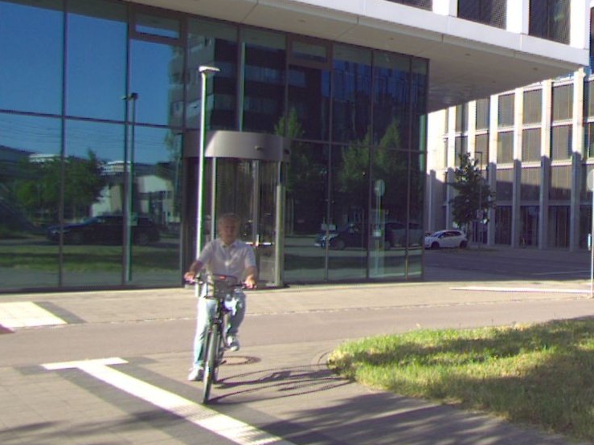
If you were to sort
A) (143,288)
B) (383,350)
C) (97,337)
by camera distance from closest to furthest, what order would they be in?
(383,350) → (97,337) → (143,288)

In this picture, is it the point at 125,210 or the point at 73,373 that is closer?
the point at 73,373

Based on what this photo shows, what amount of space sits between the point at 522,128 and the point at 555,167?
551cm

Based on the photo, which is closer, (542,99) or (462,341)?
(462,341)

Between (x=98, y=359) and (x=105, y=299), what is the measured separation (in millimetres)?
6015

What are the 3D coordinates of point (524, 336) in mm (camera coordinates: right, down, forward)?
(3150, 1529, 10757)

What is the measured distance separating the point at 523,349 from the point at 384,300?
7668 mm

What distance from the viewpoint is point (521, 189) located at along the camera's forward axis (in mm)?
65582

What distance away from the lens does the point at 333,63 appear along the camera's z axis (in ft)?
71.4

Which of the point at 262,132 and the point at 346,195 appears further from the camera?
the point at 346,195

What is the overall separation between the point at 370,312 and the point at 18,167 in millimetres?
8301

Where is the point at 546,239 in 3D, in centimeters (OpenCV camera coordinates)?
(1972, 133, 6116)

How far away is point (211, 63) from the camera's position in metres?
17.1

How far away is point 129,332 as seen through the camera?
12.8 m

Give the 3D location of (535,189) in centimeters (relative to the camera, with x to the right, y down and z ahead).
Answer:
(2165, -290, 7031)

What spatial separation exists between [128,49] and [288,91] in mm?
4113

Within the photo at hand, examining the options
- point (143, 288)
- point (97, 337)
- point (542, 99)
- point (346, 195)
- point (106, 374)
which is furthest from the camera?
point (542, 99)

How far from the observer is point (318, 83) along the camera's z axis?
70.5 feet

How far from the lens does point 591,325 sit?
11877 millimetres

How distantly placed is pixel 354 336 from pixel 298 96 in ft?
35.8

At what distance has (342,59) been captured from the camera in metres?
21.8

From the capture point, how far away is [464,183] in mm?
59161

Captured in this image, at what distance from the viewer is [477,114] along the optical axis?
77.8 m
